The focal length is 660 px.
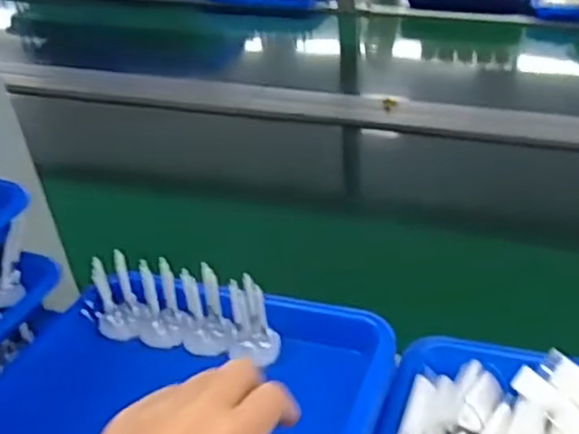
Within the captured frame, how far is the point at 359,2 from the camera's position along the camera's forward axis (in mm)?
1241

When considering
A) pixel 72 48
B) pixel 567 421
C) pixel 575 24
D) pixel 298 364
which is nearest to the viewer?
pixel 567 421

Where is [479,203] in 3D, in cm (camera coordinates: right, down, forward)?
(40.1, -2.7, 134.1)

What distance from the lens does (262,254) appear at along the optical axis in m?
1.305

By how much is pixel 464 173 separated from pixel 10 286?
3.294 ft

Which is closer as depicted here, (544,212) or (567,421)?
(567,421)

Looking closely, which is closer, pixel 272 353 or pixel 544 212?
pixel 272 353

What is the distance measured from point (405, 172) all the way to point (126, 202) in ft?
1.809

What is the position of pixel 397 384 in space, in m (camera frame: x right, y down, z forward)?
(0.077, 0.118, 0.459)

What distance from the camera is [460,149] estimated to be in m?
1.303

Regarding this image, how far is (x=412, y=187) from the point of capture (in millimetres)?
1383

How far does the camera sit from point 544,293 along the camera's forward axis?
1.076 m

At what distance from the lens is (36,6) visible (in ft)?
5.070

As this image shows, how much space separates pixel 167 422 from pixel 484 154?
1081 millimetres

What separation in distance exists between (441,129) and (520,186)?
0.480m

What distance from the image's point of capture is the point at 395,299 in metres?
1.234

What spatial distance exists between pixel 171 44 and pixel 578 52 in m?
0.830

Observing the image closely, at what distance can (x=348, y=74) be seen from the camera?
132.0 centimetres

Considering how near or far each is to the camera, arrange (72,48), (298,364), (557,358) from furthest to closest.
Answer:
(72,48) > (298,364) > (557,358)

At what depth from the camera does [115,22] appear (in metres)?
1.486

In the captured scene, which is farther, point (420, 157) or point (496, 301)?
point (420, 157)

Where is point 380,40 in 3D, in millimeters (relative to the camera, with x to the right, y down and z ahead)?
(202, -383, 1416)

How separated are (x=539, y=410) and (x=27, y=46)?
1473mm
